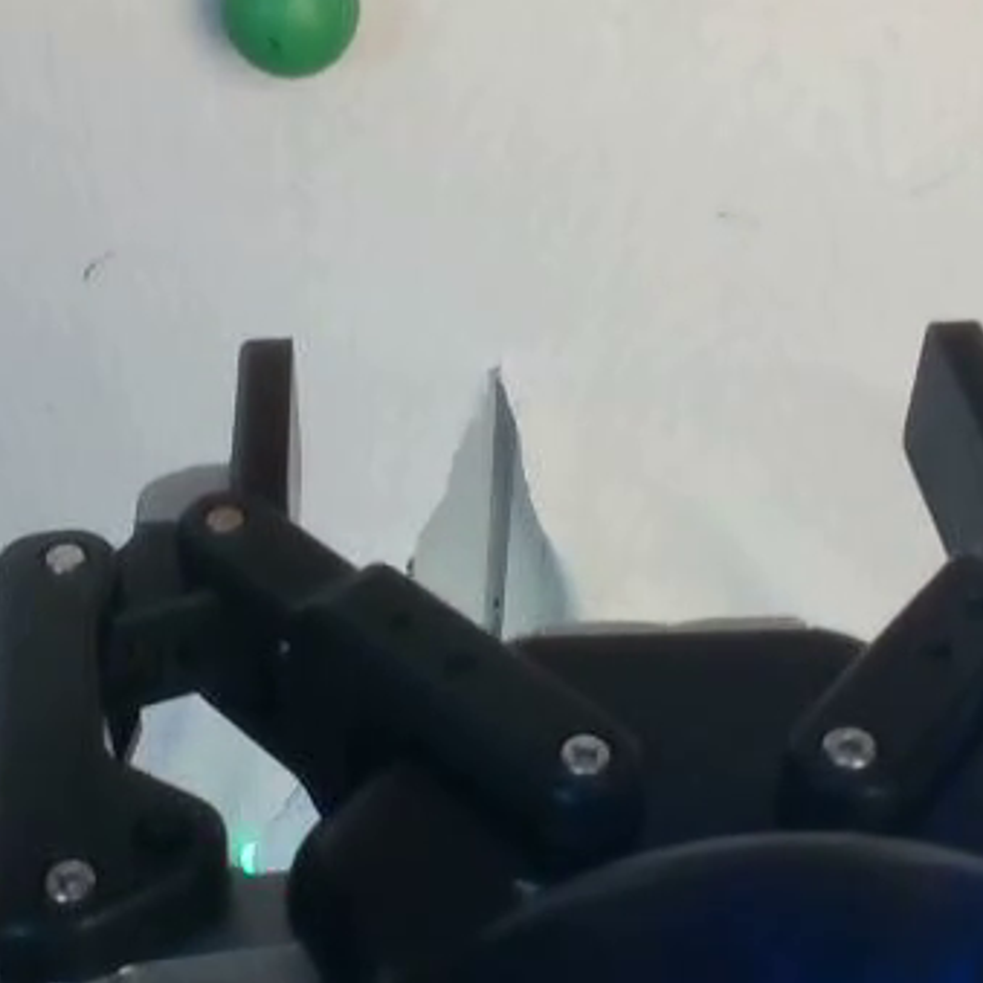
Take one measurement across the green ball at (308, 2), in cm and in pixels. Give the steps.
Physical size ≈ 4.1 cm
Edges: (224, 2), (358, 2)
Size in the image = 358 - 224 = 134 px
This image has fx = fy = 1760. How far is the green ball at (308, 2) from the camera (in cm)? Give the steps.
Depth = focal length × physical size / size in the image = 1760 × 4.1 / 134 = 53.9 cm
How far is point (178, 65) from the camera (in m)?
0.584
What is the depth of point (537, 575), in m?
0.742
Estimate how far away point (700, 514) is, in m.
0.738
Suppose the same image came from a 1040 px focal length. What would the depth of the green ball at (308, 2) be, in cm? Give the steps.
Depth = focal length × physical size / size in the image = 1040 × 4.1 / 134 = 31.8 cm
